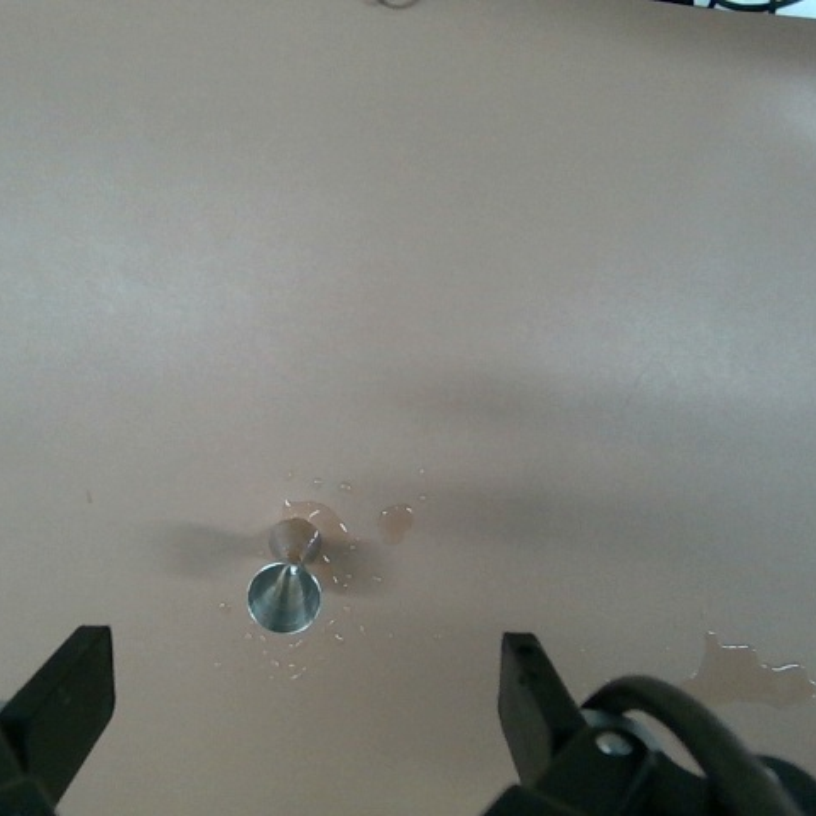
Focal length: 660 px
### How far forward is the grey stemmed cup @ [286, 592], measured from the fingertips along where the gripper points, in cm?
About 25.3 cm.

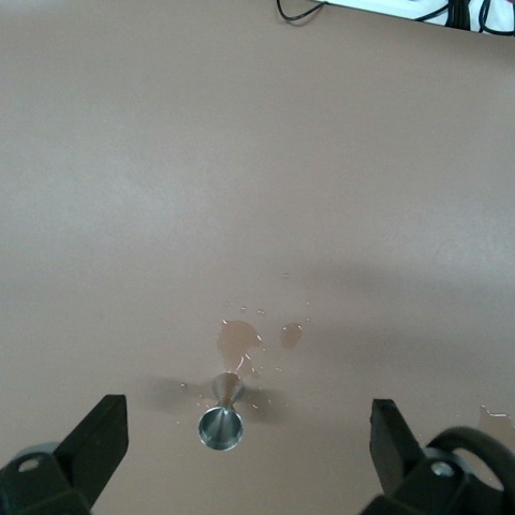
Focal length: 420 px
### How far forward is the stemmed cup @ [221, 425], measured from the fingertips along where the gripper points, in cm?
About 26.8 cm.

